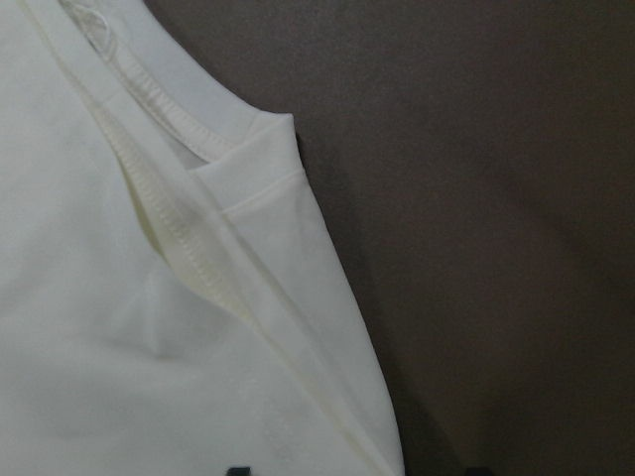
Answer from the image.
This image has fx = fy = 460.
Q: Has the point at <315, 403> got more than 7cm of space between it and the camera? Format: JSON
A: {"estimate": true}
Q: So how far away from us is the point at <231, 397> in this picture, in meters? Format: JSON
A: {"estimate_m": 0.167}
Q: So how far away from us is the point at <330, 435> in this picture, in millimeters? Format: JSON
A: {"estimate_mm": 158}
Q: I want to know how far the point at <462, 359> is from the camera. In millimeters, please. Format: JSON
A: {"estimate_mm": 160}
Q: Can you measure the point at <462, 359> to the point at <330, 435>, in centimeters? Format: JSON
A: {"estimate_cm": 5.3}
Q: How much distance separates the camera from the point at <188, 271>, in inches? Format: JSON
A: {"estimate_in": 6.8}
